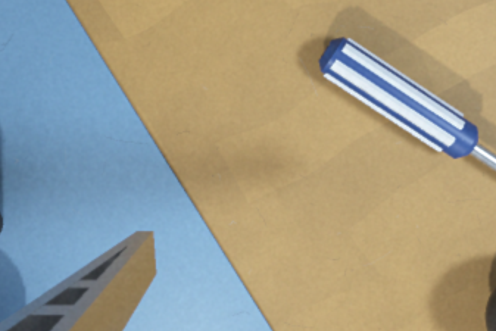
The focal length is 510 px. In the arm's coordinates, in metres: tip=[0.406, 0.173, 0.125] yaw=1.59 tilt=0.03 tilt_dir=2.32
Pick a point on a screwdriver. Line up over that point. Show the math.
Screwdriver: at (412, 108)
Going straight down, the gripper lands at: (328, 164)
Gap right in the picture ~ 0.032 m
Gap up in the picture ~ 0.025 m
Picture right, in the arm's axes = (cos(yaw), sin(yaw)) = (cos(1.59), sin(1.59)) = (-0.019, 1.000)
Picture up, in the arm's axes = (-sin(yaw), cos(yaw)) = (-1.000, -0.019)
Move = gap right * picture right + gap up * picture up = 0.032 * (-0.019, 1.000) + 0.025 * (-1.000, -0.019) = (-0.026, 0.032) m
Target = tip + move = (0.406, 0.173) + (-0.026, 0.032) = (0.380, 0.205) m
Distance to move = sqrt((-0.026)**2 + 0.032**2) = 0.041 m
Already lined up (within 0.02 m)? 0.041 >= 0.02, so no
